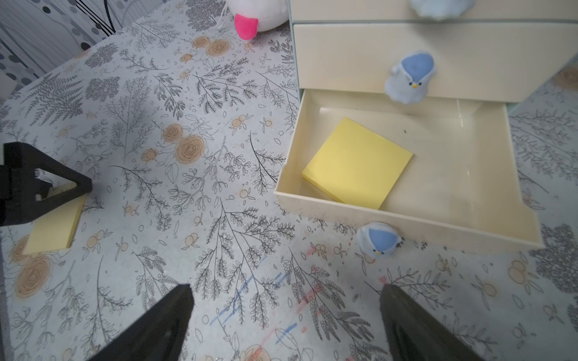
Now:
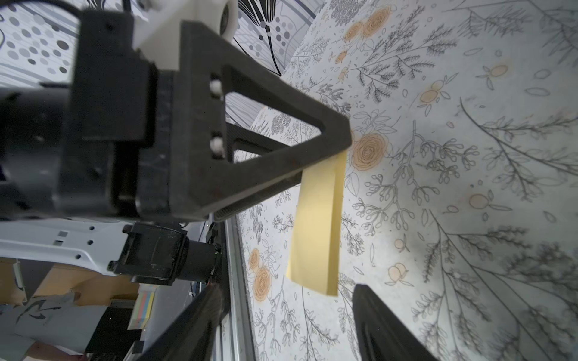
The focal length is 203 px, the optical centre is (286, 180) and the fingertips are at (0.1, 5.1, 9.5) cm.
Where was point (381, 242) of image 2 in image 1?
[185, 219]
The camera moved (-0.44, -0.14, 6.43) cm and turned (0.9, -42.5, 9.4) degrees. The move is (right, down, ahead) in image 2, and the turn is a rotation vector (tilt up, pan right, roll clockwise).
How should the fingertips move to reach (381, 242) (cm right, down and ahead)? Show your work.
Same point in image 1: (185, 219)
Lens distortion: small
Without the rotation = (185, 219) rotated by (-0.9, 42.5, -9.4) degrees = (351, 223)
Disparity in x = 351 - 381 = -30 px
Pixels from centre = 351 - 286 = 65 px
Depth = (focal length * move right - pixels from centre * move ahead) / disparity = (203 * (-0.44) - 65 * 6.43) / (-30) = (-89.32 - 417.95) / (-30) = -507.27 / (-30) = 16.9 cm
Right of the camera ≈ 7.9 cm
Down from the camera ≈ 4.8 cm
From the fingertips = (right, down, depth) - fingertips = (7.9, 4.8, 16.9) - (0.1, 5.1, 9.5) = (7.8, -0.3, 7.4) cm
Between the fingers? no
